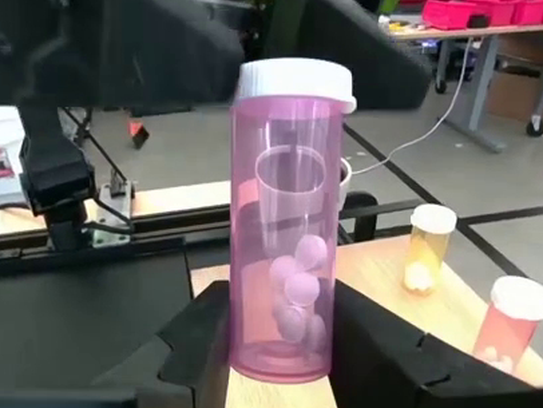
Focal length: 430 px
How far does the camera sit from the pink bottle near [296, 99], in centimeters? Somewhere near 8.4 centimeters.
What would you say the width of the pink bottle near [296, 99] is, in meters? About 0.022 meters, judging by the image.
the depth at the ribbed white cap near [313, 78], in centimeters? I'd say 8.4 centimeters.
